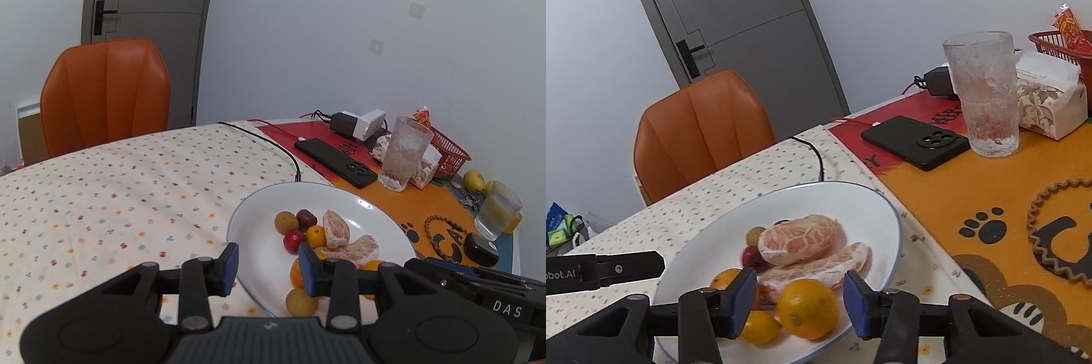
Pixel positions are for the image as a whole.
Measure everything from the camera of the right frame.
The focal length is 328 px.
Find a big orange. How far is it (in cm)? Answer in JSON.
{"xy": [808, 309], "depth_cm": 18.9}
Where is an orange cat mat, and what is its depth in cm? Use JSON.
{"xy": [987, 189], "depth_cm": 27.4}
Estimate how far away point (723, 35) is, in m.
1.693
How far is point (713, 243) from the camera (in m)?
0.316
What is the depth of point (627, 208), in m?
1.948
